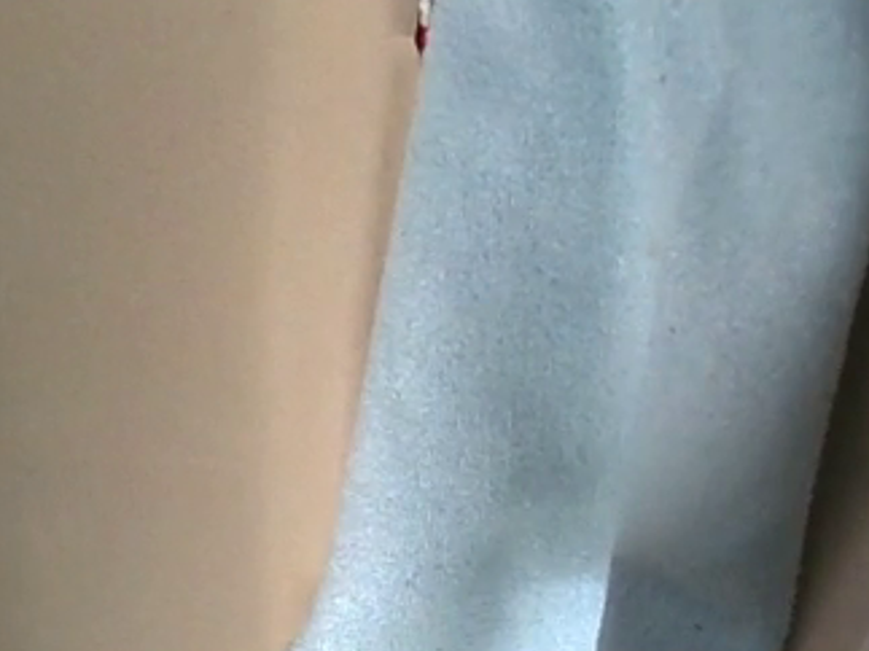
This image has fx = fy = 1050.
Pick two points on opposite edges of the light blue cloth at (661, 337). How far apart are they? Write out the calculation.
Real span ≈ 3.5 cm
Edge pixels: (387, 269), (834, 380)
Span in pixels = √((834 − 387)² + (380 − 269)²) = 461 px
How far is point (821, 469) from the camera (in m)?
0.079
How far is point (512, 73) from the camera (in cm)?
7.1
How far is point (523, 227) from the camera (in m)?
0.077
